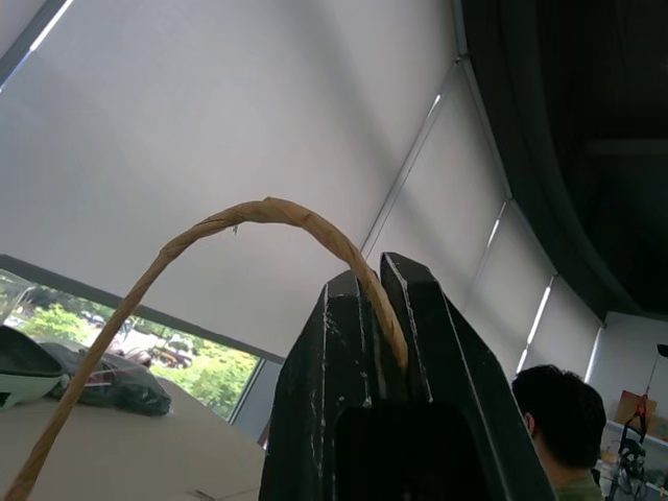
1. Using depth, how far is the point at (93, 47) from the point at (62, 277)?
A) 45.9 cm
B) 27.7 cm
A
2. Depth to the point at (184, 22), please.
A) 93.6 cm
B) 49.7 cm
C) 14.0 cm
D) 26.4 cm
A
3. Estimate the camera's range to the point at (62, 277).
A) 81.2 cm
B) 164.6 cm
A
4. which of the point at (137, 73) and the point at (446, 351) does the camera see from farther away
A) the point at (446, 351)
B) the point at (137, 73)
B
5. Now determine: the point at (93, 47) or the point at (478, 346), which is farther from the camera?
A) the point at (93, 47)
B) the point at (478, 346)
A
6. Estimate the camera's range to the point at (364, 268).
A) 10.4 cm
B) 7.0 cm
B
